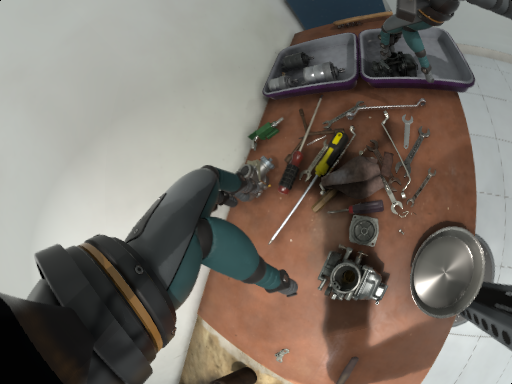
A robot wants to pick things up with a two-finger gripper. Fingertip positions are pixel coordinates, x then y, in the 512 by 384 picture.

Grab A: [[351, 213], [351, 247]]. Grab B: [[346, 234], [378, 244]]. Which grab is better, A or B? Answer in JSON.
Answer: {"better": "B", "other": "blocked"}

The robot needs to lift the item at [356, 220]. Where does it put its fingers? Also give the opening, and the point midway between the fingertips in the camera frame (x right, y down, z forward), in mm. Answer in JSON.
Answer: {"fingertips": [[345, 229], [383, 233]], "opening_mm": 79, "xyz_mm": [207, 75, 322]}

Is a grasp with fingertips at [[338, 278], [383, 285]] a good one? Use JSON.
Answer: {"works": false, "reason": "too_narrow"}

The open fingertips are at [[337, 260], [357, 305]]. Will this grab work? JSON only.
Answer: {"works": true}

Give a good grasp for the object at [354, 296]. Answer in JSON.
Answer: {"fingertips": [[354, 304], [366, 258]]}

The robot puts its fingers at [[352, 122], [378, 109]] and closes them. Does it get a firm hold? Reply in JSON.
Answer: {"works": false, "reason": "finger_hits_object"}

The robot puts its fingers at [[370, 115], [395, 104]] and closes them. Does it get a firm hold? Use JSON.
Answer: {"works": true}

